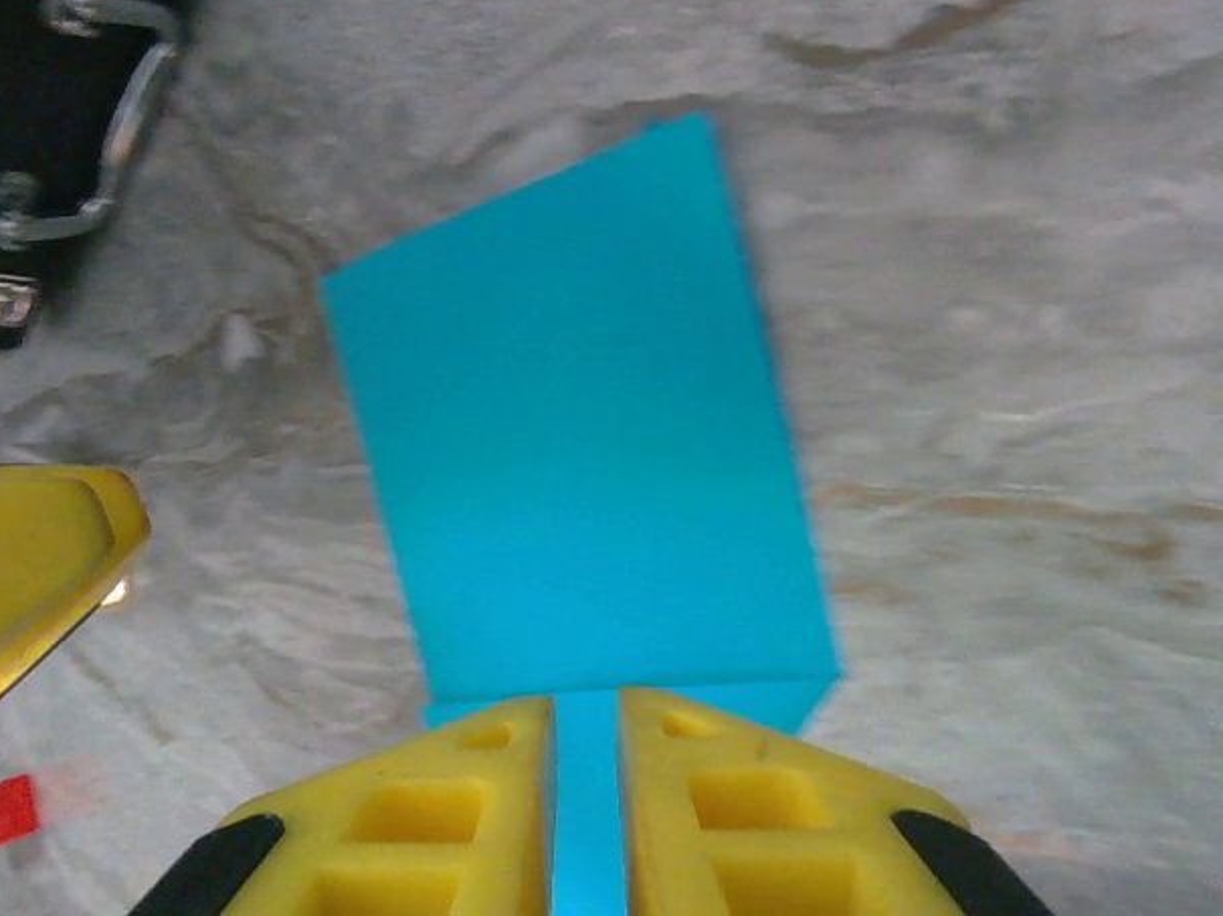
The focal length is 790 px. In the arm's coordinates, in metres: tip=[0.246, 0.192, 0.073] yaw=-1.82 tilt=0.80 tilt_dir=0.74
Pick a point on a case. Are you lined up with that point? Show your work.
Case: at (11, 108)
Going straight down, the gripper lands at: (805, 622)
Gap right in the image ≈ -0.248 m
Gap up in the image ≈ 0.140 m
Image right, in the arm's axes = (cos(yaw), sin(yaw)) = (cos(-1.82), sin(-1.82)) = (-0.247, -0.969)
Image up, in the arm's axes = (-sin(yaw), cos(yaw)) = (0.969, -0.247)
Move = gap right × image right + gap up × image up = -0.248 × (-0.247, -0.969) + 0.140 × (0.969, -0.247) = (0.197, 0.206) m
New position = tip + move = (0.246, 0.192) + (0.197, 0.206) = (0.443, 0.398) m
Distance to move = √(0.197² + 0.206²) = 0.285 m
Lined up (within 0.02 m)? 0.285 ≥ 0.02, so no
